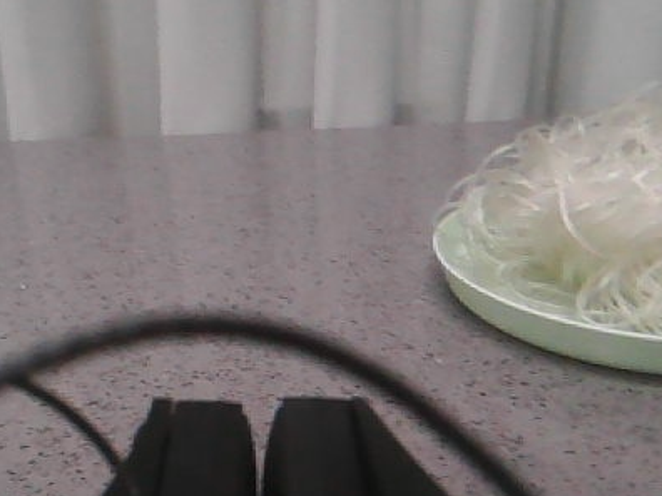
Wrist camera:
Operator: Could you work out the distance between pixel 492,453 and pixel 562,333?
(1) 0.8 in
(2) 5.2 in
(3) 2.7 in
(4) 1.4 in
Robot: (3) 2.7 in
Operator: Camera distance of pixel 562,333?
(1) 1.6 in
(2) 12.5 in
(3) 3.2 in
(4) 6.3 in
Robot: (2) 12.5 in
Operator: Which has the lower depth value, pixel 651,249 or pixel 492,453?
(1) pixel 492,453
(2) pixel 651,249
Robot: (1) pixel 492,453
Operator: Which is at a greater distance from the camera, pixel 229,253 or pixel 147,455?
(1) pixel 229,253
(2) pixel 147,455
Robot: (1) pixel 229,253
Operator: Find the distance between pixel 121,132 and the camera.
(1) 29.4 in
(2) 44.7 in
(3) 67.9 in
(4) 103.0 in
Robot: (1) 29.4 in
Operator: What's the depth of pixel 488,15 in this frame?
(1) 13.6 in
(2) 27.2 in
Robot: (2) 27.2 in
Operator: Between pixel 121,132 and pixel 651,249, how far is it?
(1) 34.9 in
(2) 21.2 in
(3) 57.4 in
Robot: (2) 21.2 in
